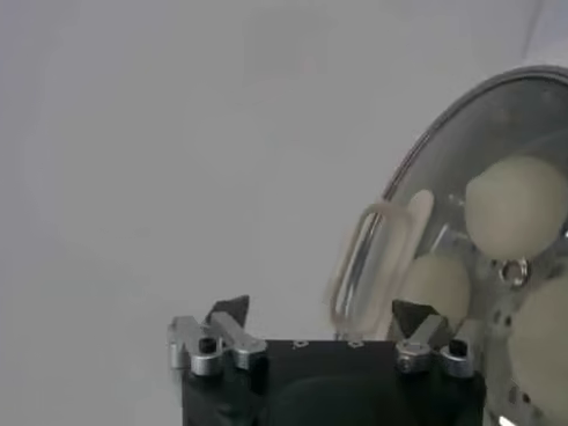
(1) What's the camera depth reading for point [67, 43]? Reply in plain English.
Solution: About 51 centimetres.
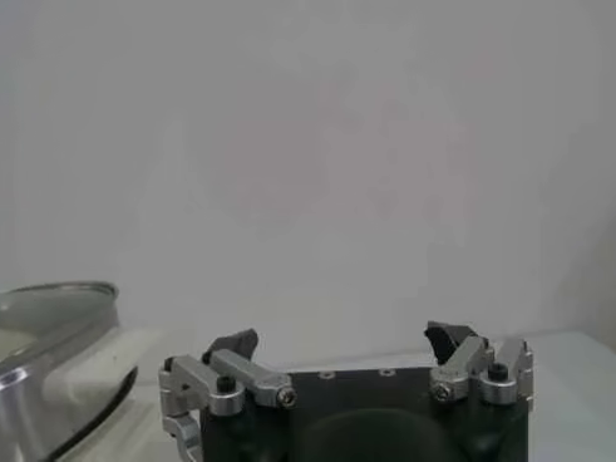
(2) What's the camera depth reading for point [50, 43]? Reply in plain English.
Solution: About 55 centimetres.
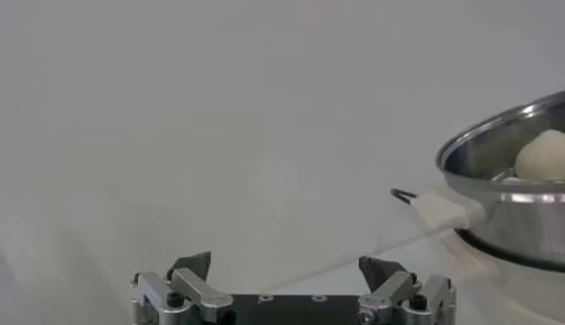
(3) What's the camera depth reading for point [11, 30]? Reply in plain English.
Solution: About 60 centimetres.
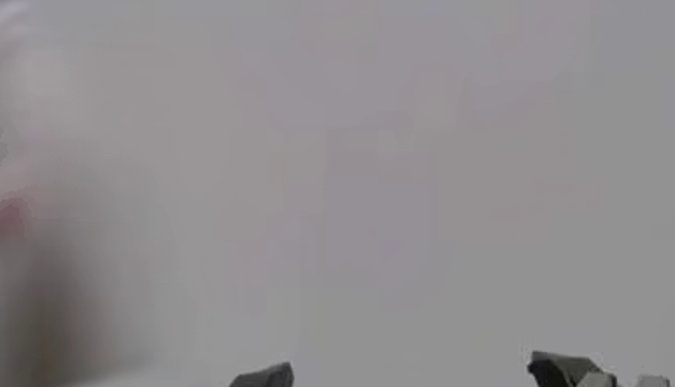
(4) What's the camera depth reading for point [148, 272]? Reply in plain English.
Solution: About 59 centimetres.
